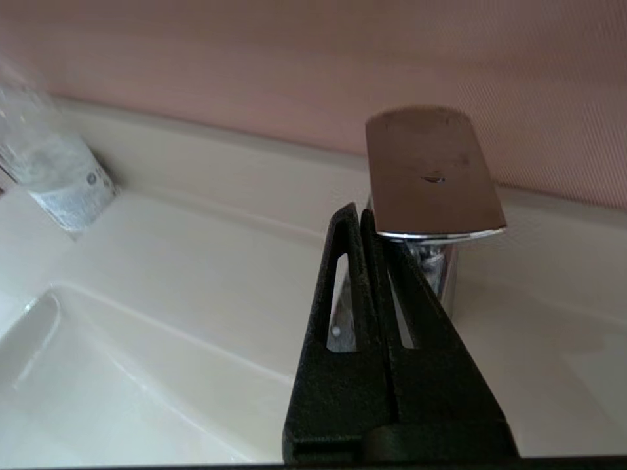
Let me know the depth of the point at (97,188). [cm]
Around 37.8 cm.

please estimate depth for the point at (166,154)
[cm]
It's 31.9 cm away.

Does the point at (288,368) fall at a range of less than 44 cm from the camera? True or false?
True

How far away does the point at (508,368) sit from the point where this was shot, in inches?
About 8.9 in from the camera.

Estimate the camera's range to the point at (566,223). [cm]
19.7 cm, roughly.

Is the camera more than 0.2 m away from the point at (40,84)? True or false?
True

